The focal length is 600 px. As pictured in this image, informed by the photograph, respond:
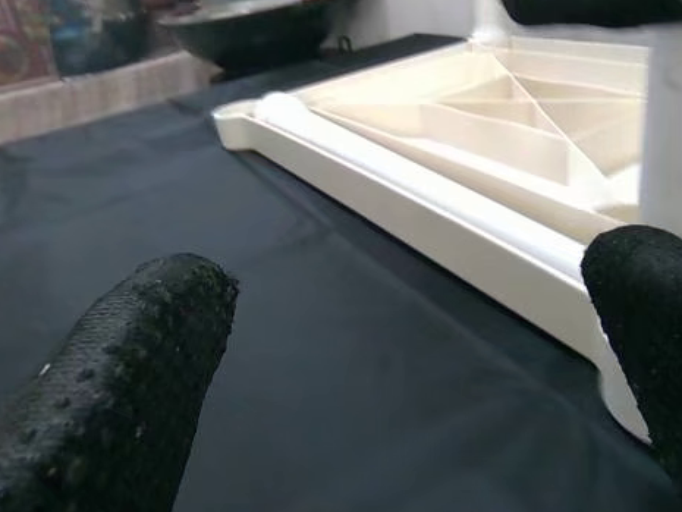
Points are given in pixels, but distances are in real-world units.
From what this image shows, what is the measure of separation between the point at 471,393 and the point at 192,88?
1153 millimetres

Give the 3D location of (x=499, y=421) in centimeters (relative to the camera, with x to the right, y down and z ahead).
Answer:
(5.9, 6.1, 22.2)

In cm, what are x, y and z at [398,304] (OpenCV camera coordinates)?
(3.0, 2.3, 30.1)

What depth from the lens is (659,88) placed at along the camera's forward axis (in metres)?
0.148

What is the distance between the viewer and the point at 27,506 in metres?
0.055

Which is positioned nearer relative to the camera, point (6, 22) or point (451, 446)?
point (451, 446)

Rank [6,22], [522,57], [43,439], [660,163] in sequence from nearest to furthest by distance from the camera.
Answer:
1. [43,439]
2. [660,163]
3. [522,57]
4. [6,22]

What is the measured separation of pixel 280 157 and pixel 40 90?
2.842 ft

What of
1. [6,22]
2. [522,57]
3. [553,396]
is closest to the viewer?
[553,396]

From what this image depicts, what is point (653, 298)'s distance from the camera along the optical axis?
80 millimetres

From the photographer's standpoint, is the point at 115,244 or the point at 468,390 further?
the point at 115,244

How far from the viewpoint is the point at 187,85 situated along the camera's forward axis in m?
1.242

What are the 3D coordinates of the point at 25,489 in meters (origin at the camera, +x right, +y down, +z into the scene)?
(-0.028, 0.021, 0.056)

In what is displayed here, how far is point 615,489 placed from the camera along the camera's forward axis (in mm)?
187

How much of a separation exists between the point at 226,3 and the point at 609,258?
1.019m

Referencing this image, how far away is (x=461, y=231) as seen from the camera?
0.962ft

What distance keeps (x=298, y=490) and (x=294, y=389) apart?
54mm

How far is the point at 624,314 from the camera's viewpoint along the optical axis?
3.43 inches

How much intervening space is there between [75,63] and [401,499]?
1.210 metres

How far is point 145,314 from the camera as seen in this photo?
0.255 ft

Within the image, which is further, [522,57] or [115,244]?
[522,57]

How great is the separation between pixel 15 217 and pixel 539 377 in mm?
451

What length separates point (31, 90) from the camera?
1149mm
